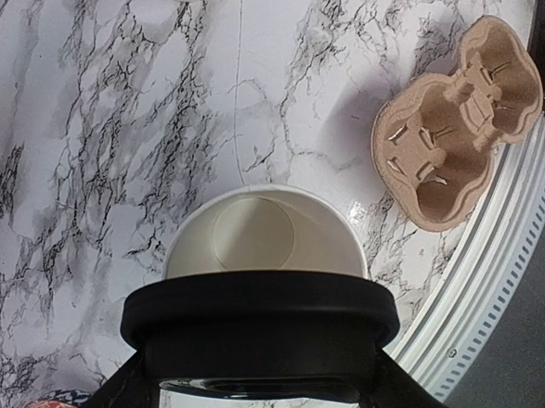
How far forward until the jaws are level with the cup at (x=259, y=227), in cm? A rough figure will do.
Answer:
The gripper's remaining advance to be level with the cup at (x=259, y=227) is 13 centimetres.
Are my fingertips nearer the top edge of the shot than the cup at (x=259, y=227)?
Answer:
No.
